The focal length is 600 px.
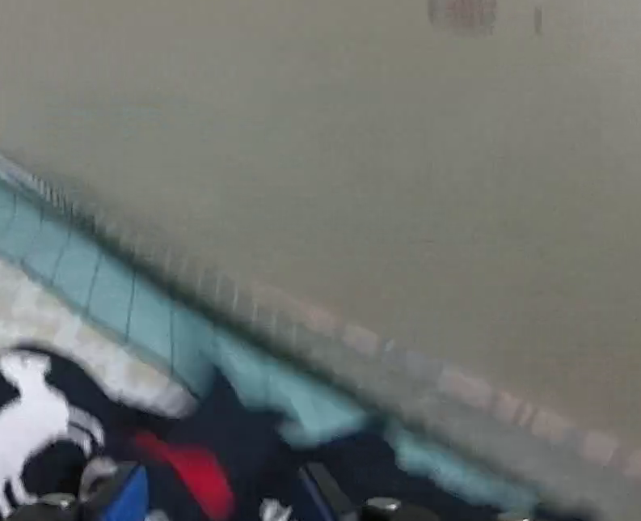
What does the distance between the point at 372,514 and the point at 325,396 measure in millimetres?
214

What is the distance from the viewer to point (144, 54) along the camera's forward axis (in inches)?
15.38

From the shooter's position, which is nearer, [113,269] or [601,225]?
[601,225]

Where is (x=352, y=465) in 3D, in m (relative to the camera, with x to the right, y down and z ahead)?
(0.016, 0.091, 0.260)

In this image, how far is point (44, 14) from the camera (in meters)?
0.416

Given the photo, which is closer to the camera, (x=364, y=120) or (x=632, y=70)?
(x=632, y=70)

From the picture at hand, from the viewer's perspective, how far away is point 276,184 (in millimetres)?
379

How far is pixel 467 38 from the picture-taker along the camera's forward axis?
303 millimetres

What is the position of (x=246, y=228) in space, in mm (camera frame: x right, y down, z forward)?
(-48, -21, 398)

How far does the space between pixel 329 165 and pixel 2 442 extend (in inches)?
9.61

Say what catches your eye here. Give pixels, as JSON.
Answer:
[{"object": "navy reindeer-patterned sock", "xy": [85, 441]}]

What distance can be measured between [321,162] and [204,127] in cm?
8.6

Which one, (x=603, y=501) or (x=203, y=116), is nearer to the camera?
(x=603, y=501)

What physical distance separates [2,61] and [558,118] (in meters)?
0.434

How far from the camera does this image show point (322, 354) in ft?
1.101

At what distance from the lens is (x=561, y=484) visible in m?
0.281

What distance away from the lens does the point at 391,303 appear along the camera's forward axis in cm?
36.8

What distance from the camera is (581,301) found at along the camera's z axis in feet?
1.038
